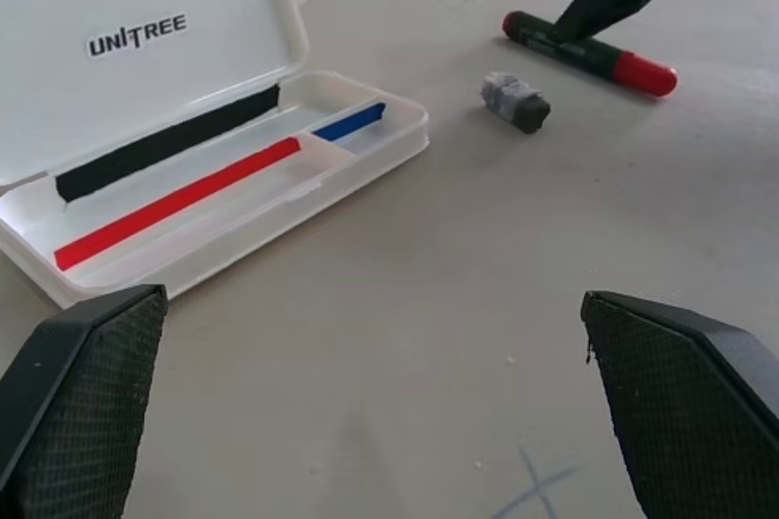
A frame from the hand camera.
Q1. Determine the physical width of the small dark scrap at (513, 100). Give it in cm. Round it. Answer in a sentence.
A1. The true width of the small dark scrap at (513, 100) is 2 centimeters.

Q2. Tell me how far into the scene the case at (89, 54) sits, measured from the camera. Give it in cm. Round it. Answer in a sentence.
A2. Along the camera's viewing axis, the case at (89, 54) is 28 centimeters out.

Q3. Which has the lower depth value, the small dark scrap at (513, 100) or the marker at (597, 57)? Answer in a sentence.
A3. Weighing the small dark scrap at (513, 100) against the marker at (597, 57) for camera distance, the nearer is the small dark scrap.

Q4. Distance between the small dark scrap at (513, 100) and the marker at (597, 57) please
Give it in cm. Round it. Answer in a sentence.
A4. The distance from the small dark scrap at (513, 100) to the marker at (597, 57) is 10 centimeters.

